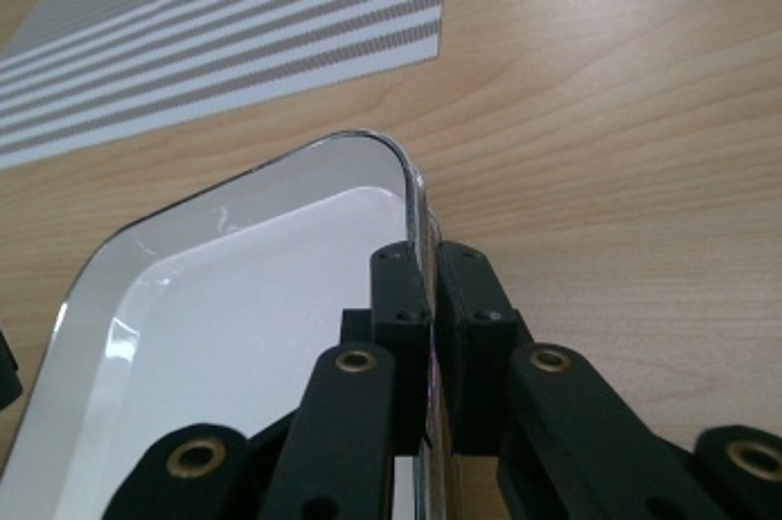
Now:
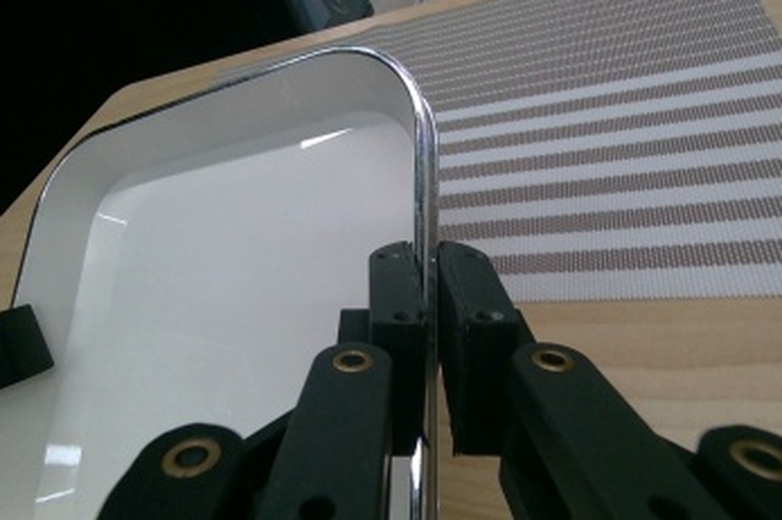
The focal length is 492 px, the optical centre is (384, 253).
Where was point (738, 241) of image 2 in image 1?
[355, 43]
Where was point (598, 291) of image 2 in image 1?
[259, 97]
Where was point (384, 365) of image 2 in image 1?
on the gripper
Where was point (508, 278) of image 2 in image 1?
[208, 100]
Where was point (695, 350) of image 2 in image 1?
[300, 123]
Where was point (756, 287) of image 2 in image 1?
[352, 72]
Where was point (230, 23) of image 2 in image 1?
out of view
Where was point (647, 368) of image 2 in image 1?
[268, 141]
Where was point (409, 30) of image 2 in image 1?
out of view
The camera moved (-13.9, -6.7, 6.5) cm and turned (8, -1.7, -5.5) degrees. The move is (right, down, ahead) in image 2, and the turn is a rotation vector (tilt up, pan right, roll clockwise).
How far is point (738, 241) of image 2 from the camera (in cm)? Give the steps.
In image 1: (355, 43)
Lens distortion: small
With the camera's turn undone = (355, 43) rotated by (-8, 1.7, 5.5) degrees = (387, 119)
Parallax in x = 387 - 738 = -351 px
Pixels from centre = 387 - 384 = 3 px
Depth = (focal length * move right - pixels from centre * move ahead) / parallax = (492 * (-13.9) - 3 * 6.5) / (-351) = (-6838.8 - 19.5) / (-351) = -6858.3 / (-351) = 19.5 cm
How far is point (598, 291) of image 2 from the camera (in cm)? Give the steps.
In image 1: (259, 97)
Lens distortion: small
With the camera's turn undone = (259, 97) rotated by (-8, 1.7, 5.5) degrees = (290, 161)
Parallax in x = 290 - 598 = -308 px
Pixels from centre = 290 - 384 = -94 px
Depth = (focal length * move right - pixels from centre * move ahead) / parallax = (492 * (-13.9) - (-94) * 6.5) / (-308) = (-6838.8 - (-611)) / (-308) = -6227.8 / (-308) = 20.2 cm
